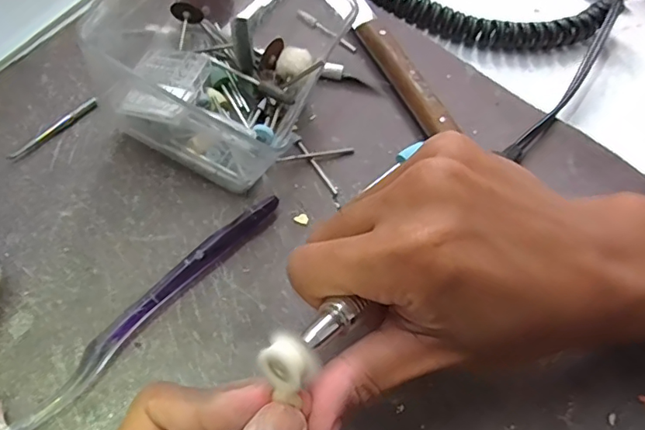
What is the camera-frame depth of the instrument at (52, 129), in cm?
27.2
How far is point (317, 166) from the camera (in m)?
0.268
